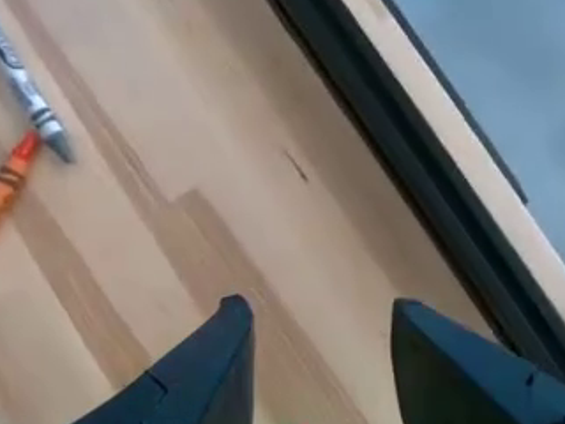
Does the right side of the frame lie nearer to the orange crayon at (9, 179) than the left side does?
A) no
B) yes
A
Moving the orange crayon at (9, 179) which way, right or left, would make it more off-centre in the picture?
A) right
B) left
B
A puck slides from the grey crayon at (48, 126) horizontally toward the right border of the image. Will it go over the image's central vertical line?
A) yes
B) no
A
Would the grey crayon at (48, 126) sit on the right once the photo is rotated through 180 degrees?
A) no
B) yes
B
